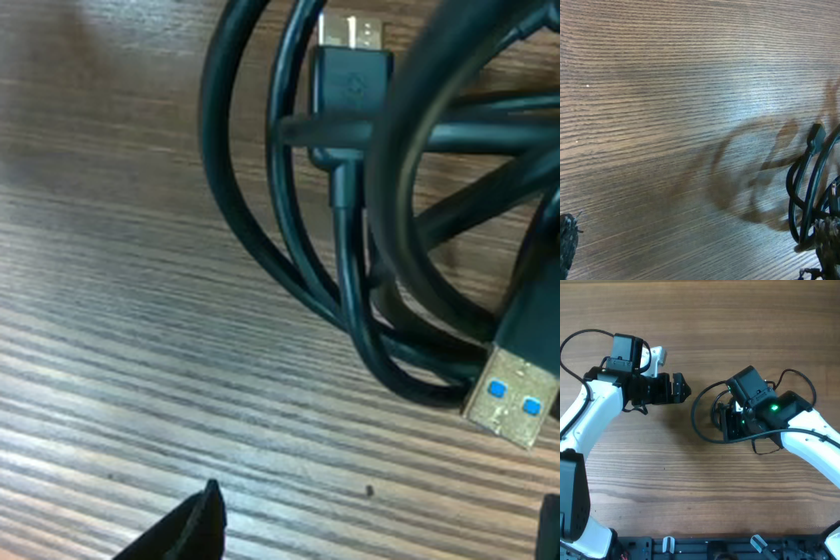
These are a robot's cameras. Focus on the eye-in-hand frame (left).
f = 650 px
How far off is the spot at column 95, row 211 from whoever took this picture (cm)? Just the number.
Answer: 22
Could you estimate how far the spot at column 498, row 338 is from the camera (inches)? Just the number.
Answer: 4
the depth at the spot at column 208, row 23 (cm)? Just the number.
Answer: 20
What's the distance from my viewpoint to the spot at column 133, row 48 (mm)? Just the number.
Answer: 207
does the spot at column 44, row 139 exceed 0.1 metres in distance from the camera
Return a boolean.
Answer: True
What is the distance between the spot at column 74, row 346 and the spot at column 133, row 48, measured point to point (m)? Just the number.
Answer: 0.10
